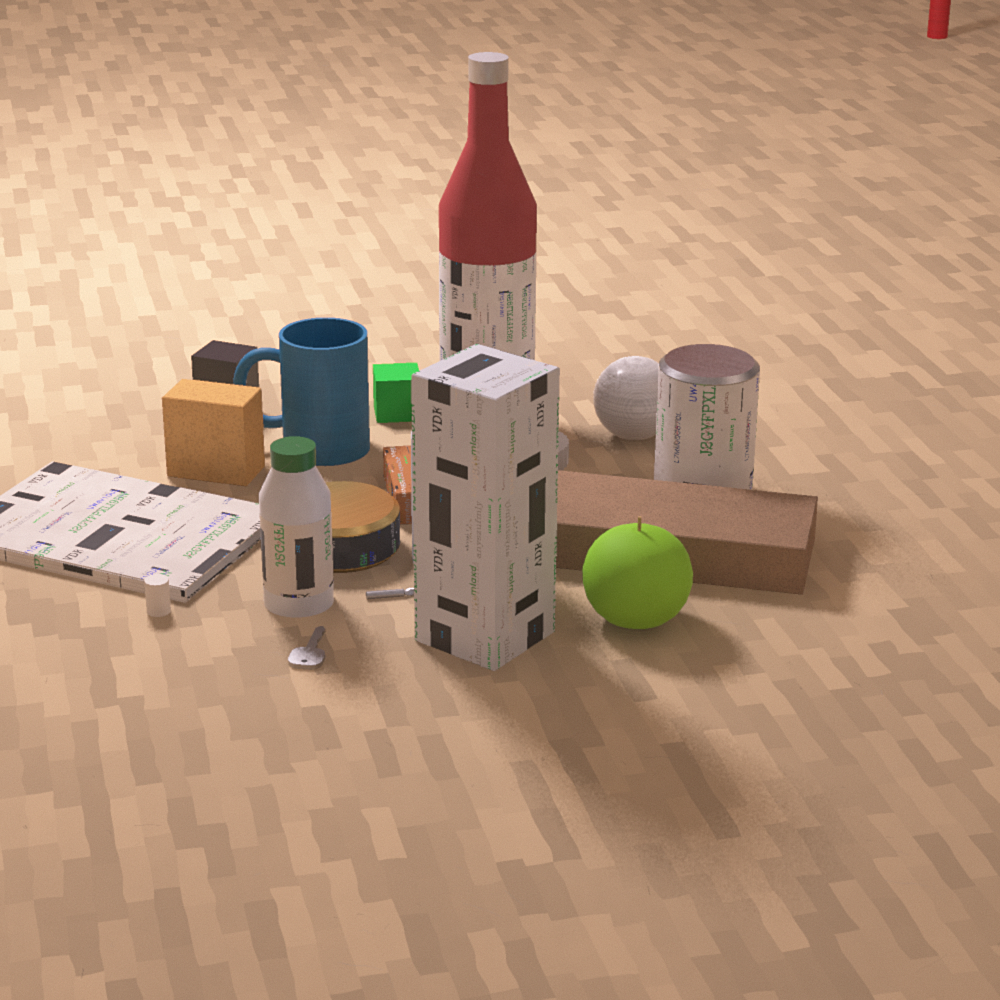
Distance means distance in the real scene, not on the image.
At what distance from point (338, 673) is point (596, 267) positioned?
0.81m

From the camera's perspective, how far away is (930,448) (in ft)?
5.61

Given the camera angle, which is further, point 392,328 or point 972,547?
point 392,328

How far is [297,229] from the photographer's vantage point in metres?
2.19

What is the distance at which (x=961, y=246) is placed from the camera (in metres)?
2.15

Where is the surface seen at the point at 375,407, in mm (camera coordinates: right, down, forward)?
(-101, -75, 1753)

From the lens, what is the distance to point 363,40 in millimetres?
2906

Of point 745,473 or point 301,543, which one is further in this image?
point 745,473

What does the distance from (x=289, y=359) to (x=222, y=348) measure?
0.12 meters

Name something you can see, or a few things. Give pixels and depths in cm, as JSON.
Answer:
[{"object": "bottle", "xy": [487, 229], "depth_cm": 163.2}, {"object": "block", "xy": [393, 391], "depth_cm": 173.8}]

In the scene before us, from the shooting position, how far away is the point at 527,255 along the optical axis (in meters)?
1.66

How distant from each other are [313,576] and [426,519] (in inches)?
4.26

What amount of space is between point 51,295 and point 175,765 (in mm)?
834

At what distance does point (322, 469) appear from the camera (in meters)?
1.67

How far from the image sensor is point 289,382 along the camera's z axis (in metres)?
1.65

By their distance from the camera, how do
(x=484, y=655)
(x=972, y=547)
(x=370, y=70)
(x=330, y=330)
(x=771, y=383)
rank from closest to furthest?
(x=484, y=655) → (x=972, y=547) → (x=330, y=330) → (x=771, y=383) → (x=370, y=70)

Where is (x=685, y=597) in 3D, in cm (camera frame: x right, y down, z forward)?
(12.2, 6.4, 142.4)

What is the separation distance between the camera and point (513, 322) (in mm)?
1671
